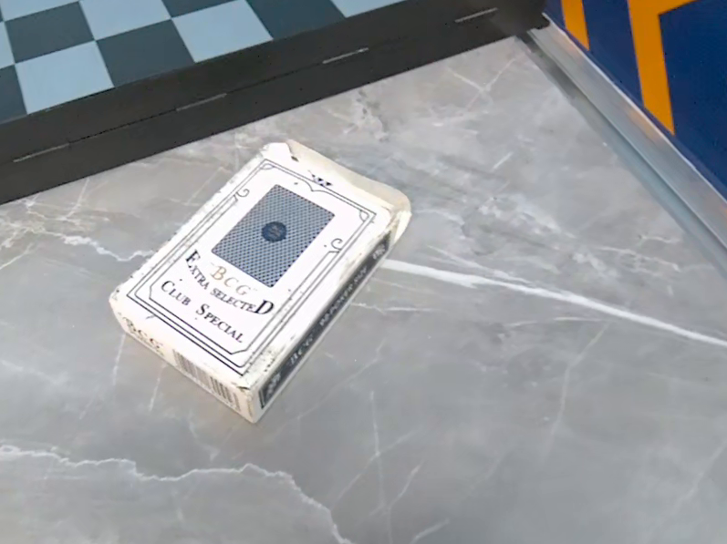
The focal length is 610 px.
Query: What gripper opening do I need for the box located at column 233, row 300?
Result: 2.6 inches
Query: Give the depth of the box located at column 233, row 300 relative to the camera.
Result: 8.5 inches
